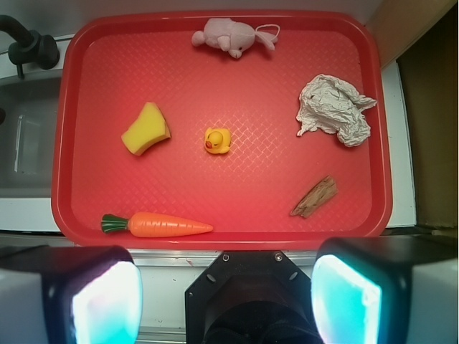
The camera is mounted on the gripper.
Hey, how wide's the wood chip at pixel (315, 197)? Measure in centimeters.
2.2 cm

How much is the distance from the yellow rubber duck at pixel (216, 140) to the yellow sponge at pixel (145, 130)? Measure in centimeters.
8.6 cm

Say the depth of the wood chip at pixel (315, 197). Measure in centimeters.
28.4 cm

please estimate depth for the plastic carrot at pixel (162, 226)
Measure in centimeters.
27.0 cm

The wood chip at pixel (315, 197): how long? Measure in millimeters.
64 mm

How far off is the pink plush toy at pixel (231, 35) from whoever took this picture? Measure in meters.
0.289 m

